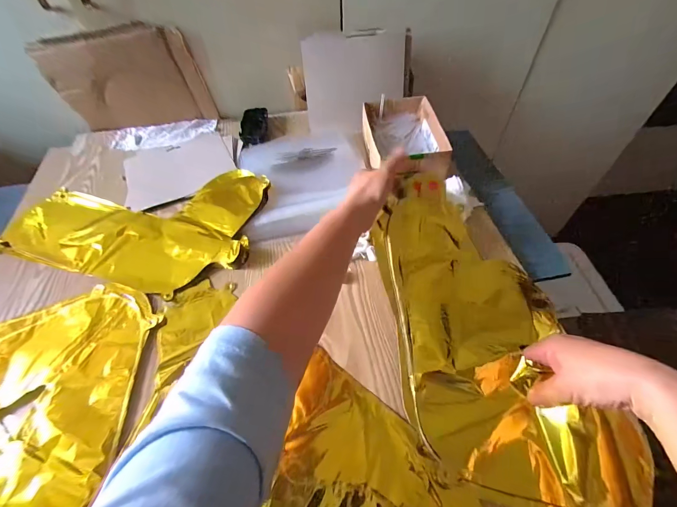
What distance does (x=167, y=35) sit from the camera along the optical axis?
0.623 m

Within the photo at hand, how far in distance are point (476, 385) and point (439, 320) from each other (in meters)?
0.083

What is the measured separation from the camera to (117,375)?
38.9cm

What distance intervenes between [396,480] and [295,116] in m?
0.719

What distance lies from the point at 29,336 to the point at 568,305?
115.5 centimetres

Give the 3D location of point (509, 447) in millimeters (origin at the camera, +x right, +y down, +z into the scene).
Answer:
(173, 196, 322)

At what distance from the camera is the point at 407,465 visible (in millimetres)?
322

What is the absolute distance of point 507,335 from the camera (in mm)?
379

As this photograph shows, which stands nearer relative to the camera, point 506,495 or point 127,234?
point 506,495

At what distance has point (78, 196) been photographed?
601mm

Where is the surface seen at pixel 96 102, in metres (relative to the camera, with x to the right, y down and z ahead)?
(-0.513, -0.320, 0.676)

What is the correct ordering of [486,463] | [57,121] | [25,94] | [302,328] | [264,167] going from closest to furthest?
[302,328] → [486,463] → [264,167] → [25,94] → [57,121]

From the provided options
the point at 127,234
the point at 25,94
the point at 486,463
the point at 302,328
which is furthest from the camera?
the point at 25,94

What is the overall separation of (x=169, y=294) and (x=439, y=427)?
384 mm

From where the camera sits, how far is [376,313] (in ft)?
1.399

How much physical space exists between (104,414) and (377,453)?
0.316 meters

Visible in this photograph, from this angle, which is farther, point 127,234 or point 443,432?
point 127,234

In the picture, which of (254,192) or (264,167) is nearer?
(254,192)

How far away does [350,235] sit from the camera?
0.345 m

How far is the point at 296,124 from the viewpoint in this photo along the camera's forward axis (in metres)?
0.735

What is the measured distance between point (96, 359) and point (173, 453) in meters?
0.307

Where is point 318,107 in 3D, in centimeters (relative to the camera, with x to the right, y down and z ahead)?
(-4.4, -31.5, 68.7)

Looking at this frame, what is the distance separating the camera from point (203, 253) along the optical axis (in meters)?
0.487
